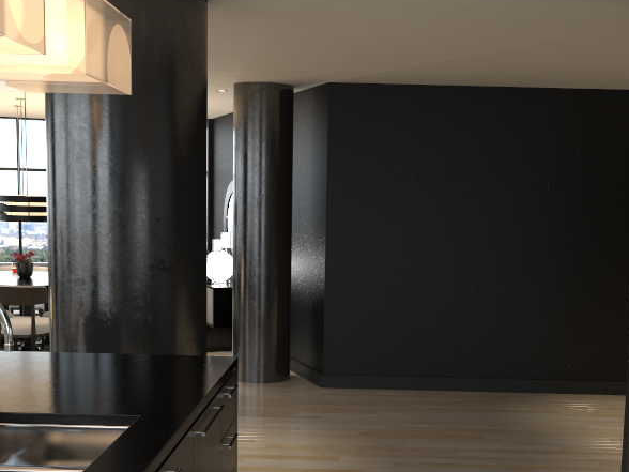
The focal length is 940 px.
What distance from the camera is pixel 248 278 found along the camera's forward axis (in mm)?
8728

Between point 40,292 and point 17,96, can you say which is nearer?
point 40,292

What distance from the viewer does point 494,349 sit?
8.49 metres

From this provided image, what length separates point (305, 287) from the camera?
906 cm

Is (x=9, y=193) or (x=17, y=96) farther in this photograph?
(x=9, y=193)

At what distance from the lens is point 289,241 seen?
8864mm

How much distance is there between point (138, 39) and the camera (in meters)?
4.77

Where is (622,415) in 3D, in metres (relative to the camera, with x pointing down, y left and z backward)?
(1.47, -2.53, -7.57)

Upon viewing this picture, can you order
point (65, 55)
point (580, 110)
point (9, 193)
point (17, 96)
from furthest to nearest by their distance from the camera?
point (9, 193) > point (17, 96) > point (580, 110) > point (65, 55)

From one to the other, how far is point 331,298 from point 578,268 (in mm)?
2248

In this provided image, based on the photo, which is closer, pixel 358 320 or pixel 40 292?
pixel 358 320

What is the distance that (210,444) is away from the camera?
3072 millimetres

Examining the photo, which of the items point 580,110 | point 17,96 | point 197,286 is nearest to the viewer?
point 197,286

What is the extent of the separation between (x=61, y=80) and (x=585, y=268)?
6145 millimetres

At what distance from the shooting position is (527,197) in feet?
27.7

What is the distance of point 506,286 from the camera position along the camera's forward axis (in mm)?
8468

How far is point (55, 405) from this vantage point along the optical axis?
111 inches

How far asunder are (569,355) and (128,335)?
4.95 metres

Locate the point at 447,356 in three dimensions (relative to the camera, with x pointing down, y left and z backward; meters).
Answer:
(1.10, -1.22, -8.52)

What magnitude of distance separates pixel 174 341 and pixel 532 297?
4427 mm

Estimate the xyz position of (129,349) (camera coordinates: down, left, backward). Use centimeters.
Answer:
(58, 93, -479)

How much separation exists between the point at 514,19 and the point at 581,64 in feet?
5.90

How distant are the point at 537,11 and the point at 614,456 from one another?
3053mm
